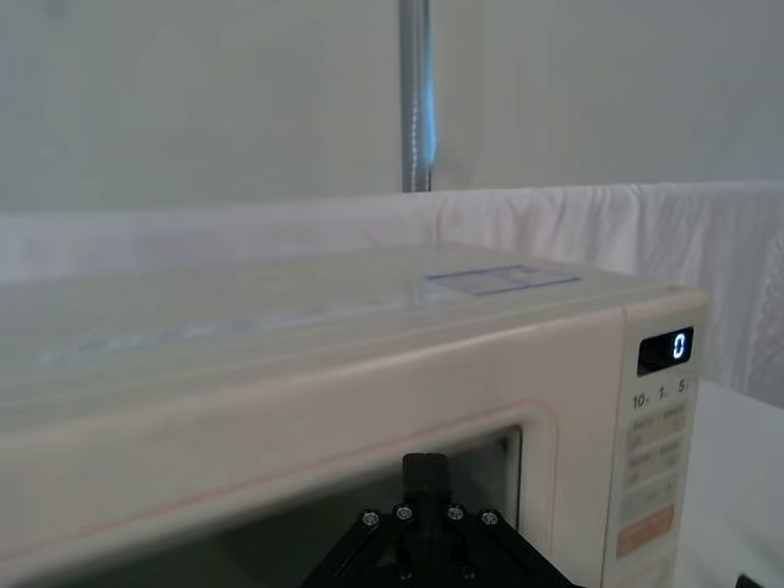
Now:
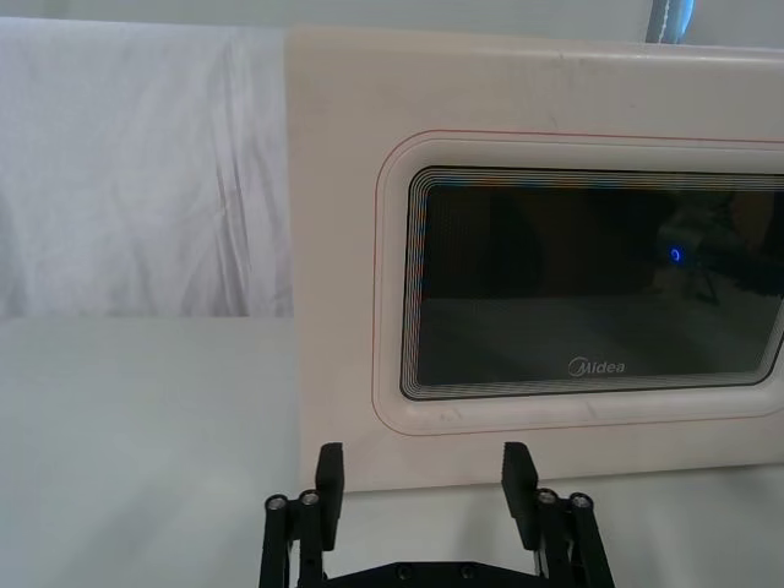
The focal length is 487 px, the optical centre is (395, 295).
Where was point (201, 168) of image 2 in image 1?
out of view
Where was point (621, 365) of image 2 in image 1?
out of view
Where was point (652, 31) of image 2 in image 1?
[406, 160]
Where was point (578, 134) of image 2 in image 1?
[226, 490]
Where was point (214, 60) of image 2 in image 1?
out of view
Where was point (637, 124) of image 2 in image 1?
[297, 458]
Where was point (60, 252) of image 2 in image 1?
out of view
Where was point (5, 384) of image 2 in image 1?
out of view
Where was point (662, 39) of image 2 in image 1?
[416, 167]
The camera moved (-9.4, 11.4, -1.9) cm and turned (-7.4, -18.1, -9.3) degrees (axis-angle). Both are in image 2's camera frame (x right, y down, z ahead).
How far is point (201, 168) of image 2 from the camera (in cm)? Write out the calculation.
In image 1: out of view, so can't triangulate
Depth ≈ 55.4 cm
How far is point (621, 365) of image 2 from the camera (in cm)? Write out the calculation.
In image 1: out of view, so can't triangulate
Depth ≈ 27.8 cm
